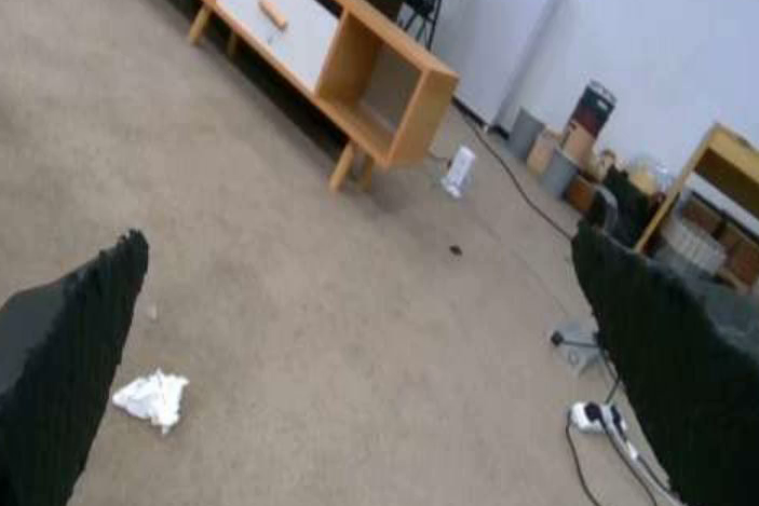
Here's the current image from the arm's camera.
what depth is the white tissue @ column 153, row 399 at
~28.3 in.

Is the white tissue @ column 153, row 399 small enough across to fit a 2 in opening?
No.

